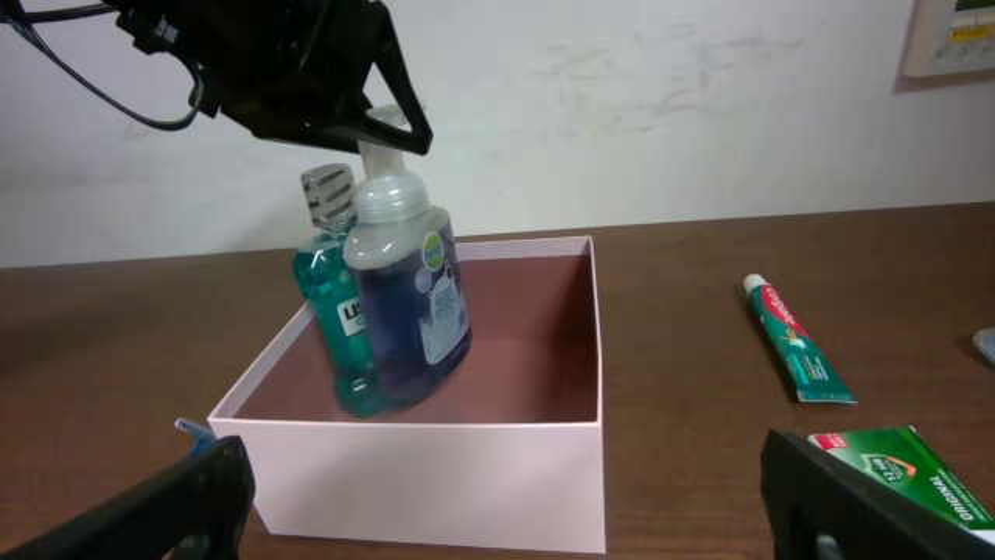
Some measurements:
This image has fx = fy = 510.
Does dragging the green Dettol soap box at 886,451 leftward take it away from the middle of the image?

No

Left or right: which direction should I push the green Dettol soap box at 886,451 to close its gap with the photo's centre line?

Left

